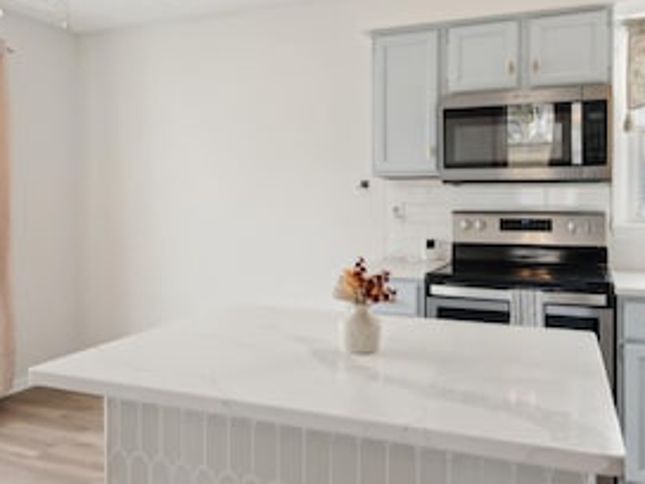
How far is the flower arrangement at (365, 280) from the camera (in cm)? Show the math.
Edge pixels: (334, 293), (396, 293)
Real span ≈ 15.2 cm
Span in pixels = 396 − 334 = 62 px
Focal length ≈ 620 px
Distance = focal length × real span ÷ span in pixels = 620 × 15.2 ÷ 62 = 152.0 cm
